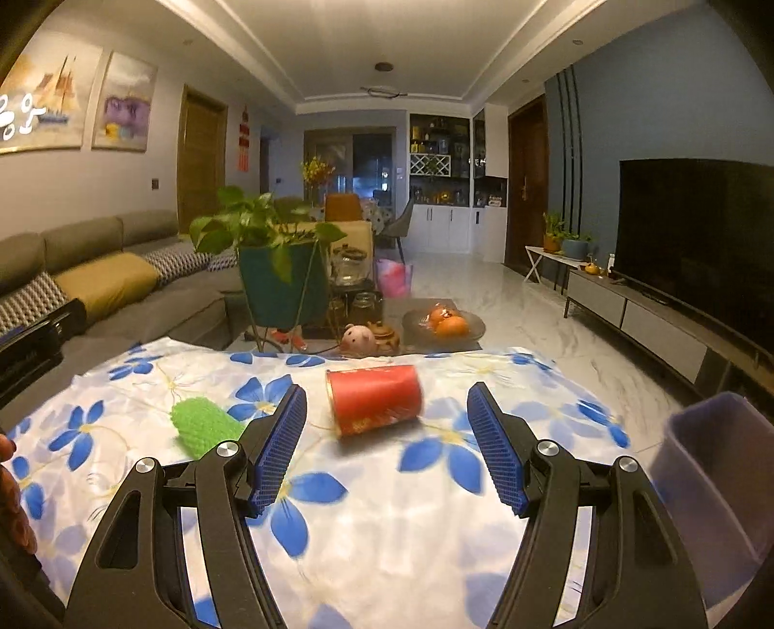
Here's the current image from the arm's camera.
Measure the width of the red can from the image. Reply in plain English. About 56mm, judging by the image.
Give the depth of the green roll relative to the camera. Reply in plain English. Estimated at 213mm.
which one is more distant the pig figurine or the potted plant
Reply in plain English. Farther: the pig figurine
